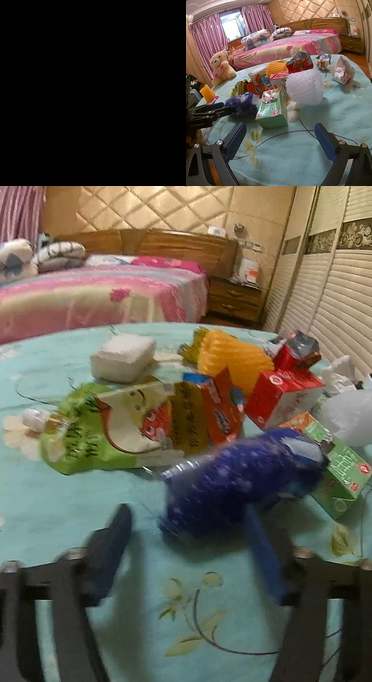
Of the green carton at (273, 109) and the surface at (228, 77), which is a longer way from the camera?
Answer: Of the pair the green carton at (273, 109) and the surface at (228, 77), the one farther out is the surface at (228, 77).
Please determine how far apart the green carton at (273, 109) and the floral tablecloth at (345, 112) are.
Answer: As the crow flies, the green carton at (273, 109) to the floral tablecloth at (345, 112) is 12.2 centimetres.
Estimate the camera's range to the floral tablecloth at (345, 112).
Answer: The camera sees the floral tablecloth at (345, 112) at a depth of 12.5 centimetres.
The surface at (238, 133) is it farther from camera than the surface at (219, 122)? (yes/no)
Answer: No
